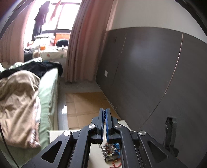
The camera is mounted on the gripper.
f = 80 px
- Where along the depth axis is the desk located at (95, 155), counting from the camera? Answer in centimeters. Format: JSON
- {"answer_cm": 26.0}
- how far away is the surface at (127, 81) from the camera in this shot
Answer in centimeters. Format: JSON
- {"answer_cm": 93.1}
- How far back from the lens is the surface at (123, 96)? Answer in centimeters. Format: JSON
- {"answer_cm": 100.0}
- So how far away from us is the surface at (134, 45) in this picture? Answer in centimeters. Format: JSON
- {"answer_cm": 77.5}
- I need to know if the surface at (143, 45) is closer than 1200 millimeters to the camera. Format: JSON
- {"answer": true}
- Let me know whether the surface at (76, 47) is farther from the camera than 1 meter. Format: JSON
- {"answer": true}
